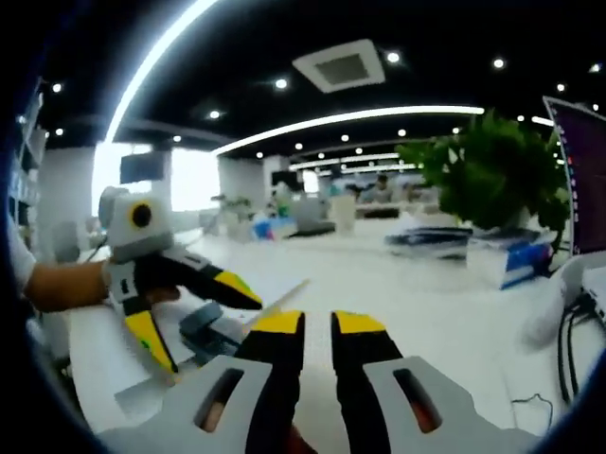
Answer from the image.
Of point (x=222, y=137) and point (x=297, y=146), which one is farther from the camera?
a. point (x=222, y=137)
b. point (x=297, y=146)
b.
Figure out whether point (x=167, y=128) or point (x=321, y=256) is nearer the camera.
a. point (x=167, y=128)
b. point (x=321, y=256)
b.
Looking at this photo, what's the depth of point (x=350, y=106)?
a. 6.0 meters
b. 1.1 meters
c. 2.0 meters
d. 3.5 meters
d.
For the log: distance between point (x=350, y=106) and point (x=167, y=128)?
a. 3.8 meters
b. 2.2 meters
a.
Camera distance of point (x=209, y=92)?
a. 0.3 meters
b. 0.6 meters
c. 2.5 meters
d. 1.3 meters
c.
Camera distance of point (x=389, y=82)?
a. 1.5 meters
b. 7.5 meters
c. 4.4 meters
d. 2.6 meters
d.
